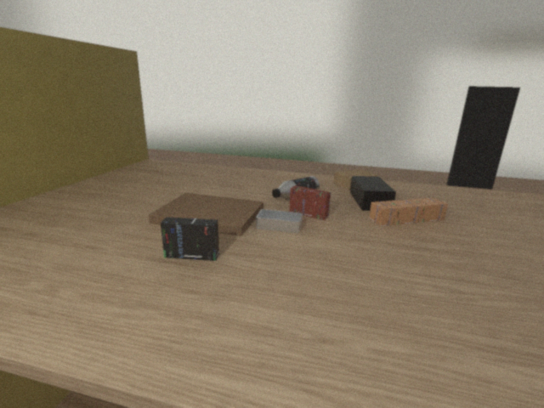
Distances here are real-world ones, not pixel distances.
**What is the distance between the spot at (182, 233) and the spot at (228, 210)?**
23.7 cm

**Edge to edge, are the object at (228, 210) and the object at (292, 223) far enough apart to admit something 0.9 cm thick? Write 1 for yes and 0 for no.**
1

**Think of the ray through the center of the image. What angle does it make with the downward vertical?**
70°

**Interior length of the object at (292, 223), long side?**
11.0 cm

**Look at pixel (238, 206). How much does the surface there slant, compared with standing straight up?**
90°

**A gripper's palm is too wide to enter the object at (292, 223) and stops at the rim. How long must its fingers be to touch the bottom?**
2.9 cm

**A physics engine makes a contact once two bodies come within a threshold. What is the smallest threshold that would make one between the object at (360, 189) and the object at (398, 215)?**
3.5 cm

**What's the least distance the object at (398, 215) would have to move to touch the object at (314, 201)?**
11.6 cm

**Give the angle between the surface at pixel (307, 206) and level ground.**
90°

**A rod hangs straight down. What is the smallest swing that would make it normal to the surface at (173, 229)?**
90°

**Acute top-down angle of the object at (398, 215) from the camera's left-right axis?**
16°

